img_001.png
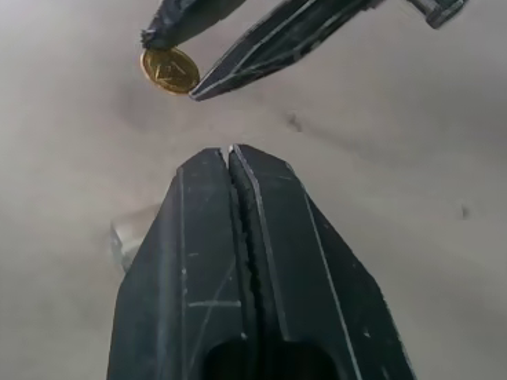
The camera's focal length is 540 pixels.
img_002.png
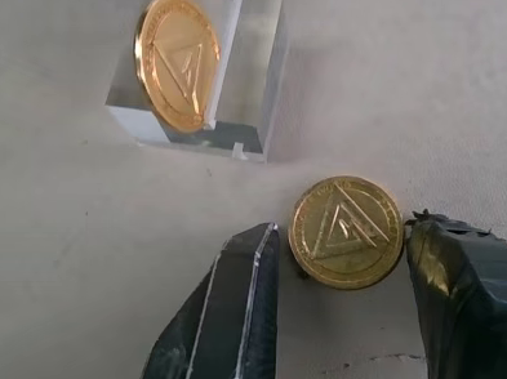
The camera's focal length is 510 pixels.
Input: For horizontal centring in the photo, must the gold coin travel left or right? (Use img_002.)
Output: left
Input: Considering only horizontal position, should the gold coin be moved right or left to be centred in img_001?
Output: right
